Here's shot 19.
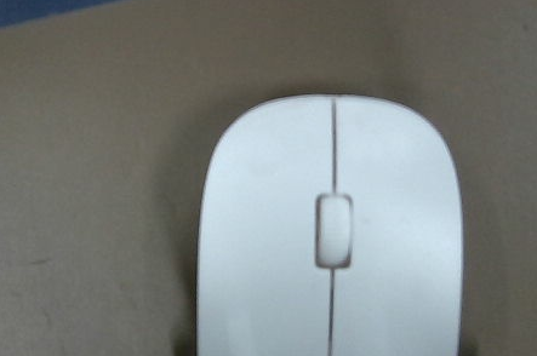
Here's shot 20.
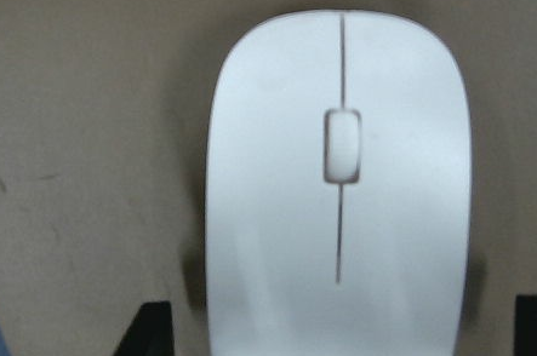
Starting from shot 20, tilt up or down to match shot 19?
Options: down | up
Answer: up
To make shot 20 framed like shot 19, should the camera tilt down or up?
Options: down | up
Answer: up
